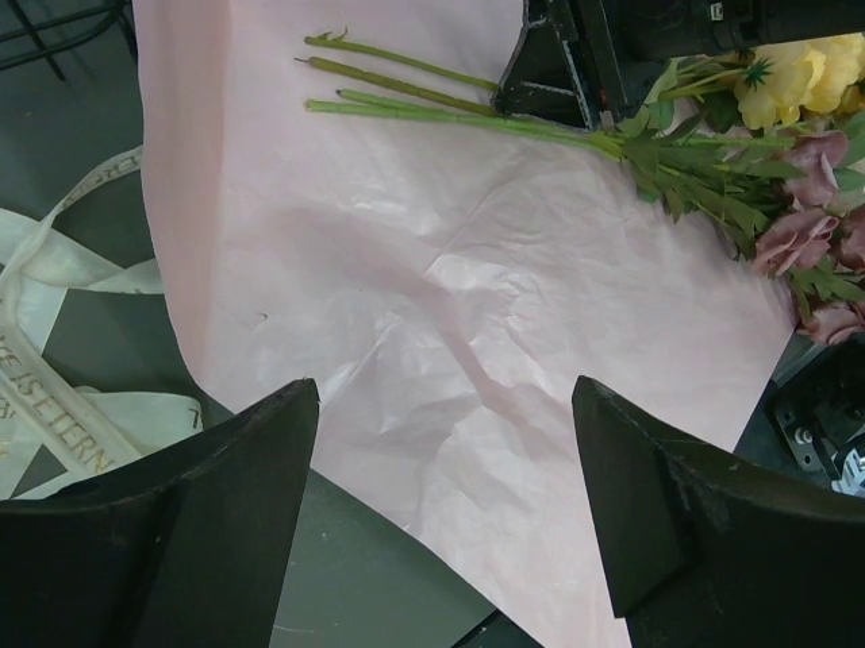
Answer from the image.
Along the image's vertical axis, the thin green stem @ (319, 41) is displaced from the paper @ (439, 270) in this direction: up.
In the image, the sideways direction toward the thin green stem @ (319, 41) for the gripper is left.
